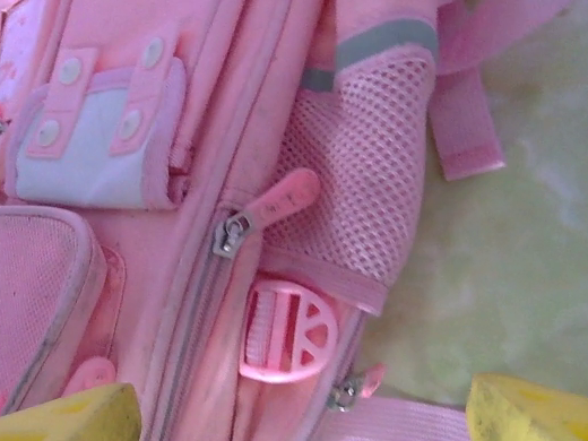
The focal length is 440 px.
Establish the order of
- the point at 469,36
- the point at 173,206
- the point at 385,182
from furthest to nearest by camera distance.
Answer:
the point at 469,36, the point at 173,206, the point at 385,182

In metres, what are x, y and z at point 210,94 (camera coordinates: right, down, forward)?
(-0.032, -0.049, 0.172)

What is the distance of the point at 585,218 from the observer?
0.167m

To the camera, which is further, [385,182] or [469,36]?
[469,36]

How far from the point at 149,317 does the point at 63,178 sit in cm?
8.8

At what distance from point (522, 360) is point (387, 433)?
0.207ft

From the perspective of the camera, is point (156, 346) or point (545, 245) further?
point (545, 245)

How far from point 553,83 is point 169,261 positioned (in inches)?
6.67

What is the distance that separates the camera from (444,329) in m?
0.184

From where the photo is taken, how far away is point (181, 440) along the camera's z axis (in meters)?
0.152

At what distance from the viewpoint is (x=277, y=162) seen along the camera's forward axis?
165 mm

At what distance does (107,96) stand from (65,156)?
0.035 metres

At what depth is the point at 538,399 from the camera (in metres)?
0.076

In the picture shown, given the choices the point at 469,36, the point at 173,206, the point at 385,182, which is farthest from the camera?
the point at 469,36

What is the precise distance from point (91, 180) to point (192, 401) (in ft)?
0.335

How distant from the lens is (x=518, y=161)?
7.19 inches

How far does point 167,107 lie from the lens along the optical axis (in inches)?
6.76

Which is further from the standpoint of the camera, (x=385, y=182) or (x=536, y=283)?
(x=536, y=283)

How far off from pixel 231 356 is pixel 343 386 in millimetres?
40

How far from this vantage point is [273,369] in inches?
5.85

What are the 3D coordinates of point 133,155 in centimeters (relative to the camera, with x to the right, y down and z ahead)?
(-6.3, -2.6, 17.4)

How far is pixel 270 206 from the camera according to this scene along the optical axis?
15.2 centimetres

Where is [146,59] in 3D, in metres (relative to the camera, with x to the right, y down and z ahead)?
(-0.062, -0.067, 0.184)
